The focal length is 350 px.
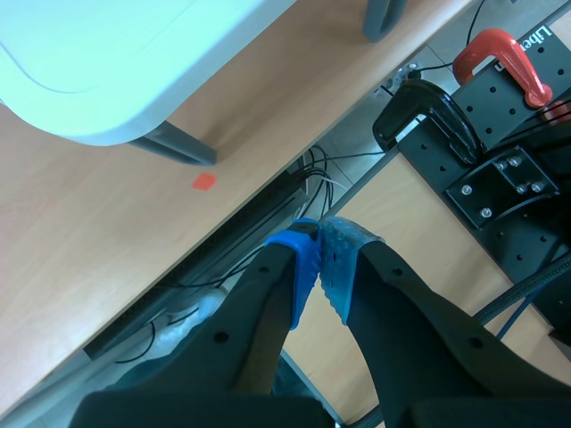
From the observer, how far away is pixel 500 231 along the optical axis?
354 mm

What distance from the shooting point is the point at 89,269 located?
0.433 meters

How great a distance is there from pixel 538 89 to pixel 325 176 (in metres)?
0.683

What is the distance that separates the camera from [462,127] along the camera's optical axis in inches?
13.18

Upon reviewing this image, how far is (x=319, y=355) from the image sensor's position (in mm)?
387

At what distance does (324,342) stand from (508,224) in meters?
0.229

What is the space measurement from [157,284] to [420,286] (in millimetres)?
537

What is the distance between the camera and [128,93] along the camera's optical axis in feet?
0.611

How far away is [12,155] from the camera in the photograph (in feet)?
1.417

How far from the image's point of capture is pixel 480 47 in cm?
36.7

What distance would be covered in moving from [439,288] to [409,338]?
0.323 meters

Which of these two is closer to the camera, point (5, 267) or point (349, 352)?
point (349, 352)

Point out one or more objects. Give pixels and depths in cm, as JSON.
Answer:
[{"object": "bench", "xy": [90, 53], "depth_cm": 18.3}, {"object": "black clamp", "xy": [434, 95], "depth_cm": 33.5}, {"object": "red clamp", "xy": [500, 55], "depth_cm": 34.8}]

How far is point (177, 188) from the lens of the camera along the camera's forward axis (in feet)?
1.370

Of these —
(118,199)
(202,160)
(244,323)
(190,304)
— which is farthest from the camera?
(190,304)

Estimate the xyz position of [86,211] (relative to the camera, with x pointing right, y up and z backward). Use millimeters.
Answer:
(-249, 12, -429)

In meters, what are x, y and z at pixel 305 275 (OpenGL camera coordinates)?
(0.006, -0.018, -0.117)

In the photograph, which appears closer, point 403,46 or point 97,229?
point 403,46
